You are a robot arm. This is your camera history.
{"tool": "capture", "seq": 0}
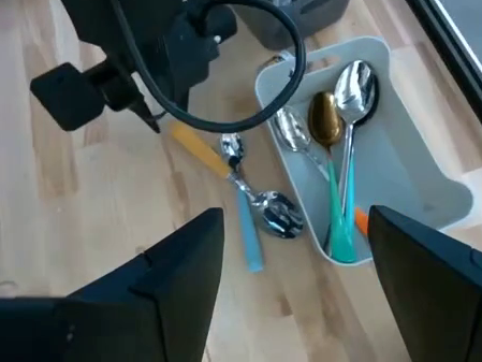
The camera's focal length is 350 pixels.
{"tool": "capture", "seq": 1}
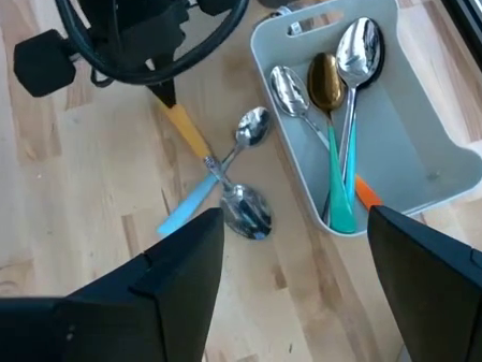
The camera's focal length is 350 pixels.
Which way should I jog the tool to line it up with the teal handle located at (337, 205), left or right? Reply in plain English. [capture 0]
It's right for the teal handle located at (337, 205).
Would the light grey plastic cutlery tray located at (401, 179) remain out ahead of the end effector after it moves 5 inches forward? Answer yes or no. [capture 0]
yes
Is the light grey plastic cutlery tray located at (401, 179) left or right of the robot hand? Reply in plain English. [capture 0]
right
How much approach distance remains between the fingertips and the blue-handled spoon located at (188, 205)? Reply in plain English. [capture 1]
8.2 inches ahead.
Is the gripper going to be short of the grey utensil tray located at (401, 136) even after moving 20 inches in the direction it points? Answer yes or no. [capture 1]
no
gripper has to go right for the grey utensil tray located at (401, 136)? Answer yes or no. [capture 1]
yes
